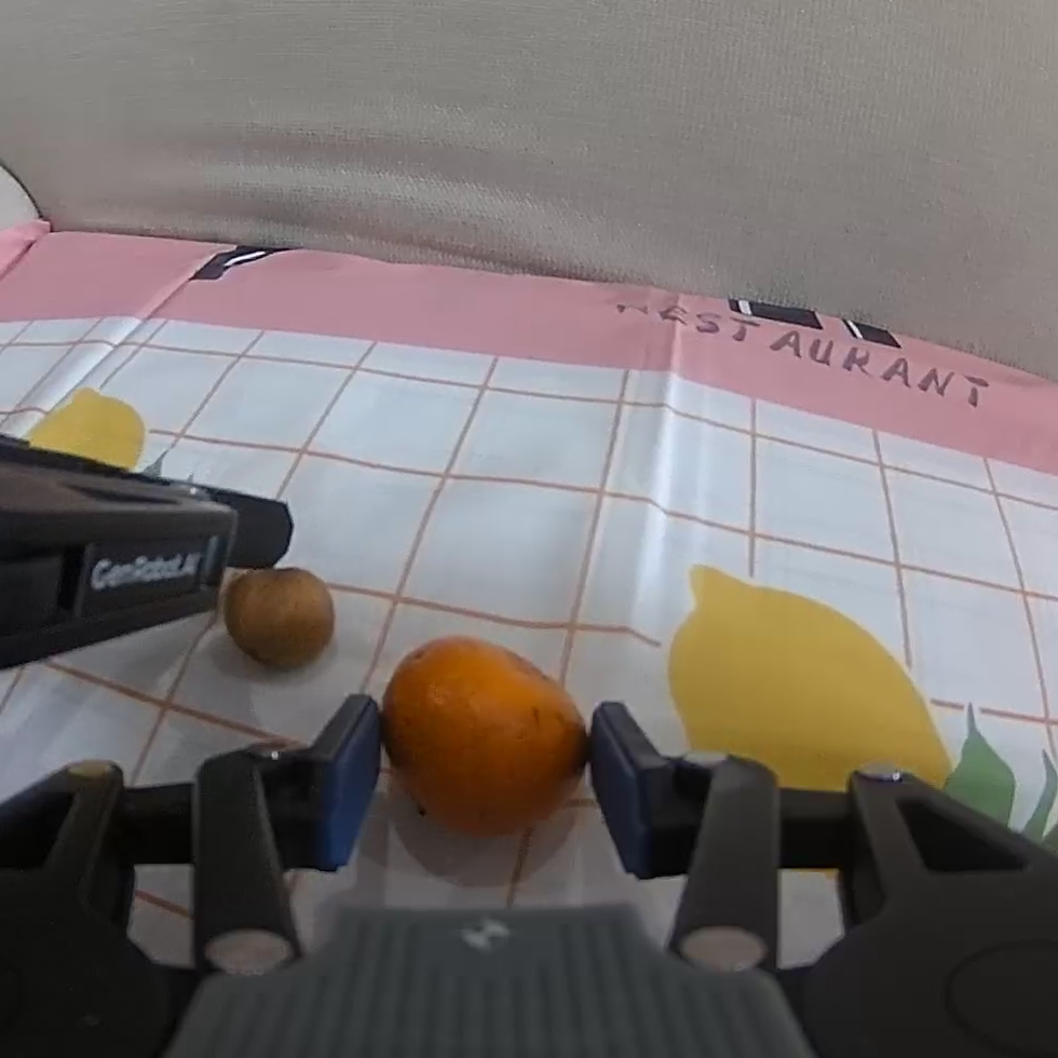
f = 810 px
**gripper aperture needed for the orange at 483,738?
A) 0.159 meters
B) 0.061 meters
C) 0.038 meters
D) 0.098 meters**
C)

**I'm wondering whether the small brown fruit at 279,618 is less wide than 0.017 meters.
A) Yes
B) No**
B)

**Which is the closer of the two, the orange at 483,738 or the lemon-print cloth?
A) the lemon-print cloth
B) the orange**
B)

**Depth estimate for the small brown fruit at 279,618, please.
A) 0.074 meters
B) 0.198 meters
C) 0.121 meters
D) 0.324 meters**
B)

